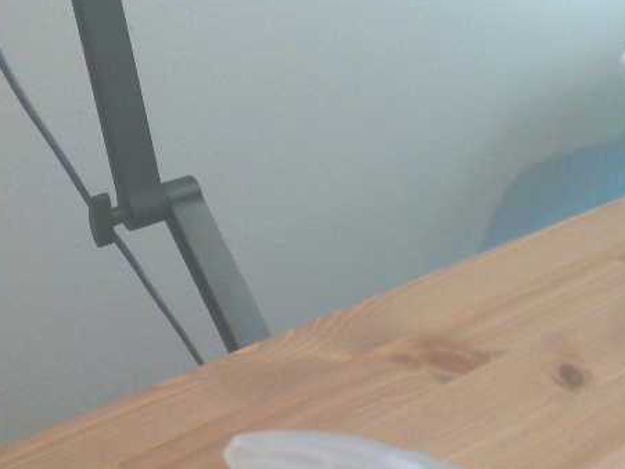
Q: Can you estimate how far the spot at [203, 65] is from the spot at [124, 329]? Answer in inches. A rough figure will do.
A: 11 inches
Q: Is the spot at [124, 329] at a shallower depth than the spot at [405, 169]? Answer yes or no.
A: yes
Q: Please give distance of the spot at [161, 292] from the spot at [201, 45]. Answer in inches. A rough figure will do.
A: 10 inches
Q: State how much farther from the camera the spot at [161, 292] is than the spot at [162, 443]. Answer in inches. A rough figure will do.
A: 18 inches
Q: Roughly how much farther back than the spot at [485, 447] is the spot at [203, 65]? Answer in inches. A rough figure will do.
A: 15 inches
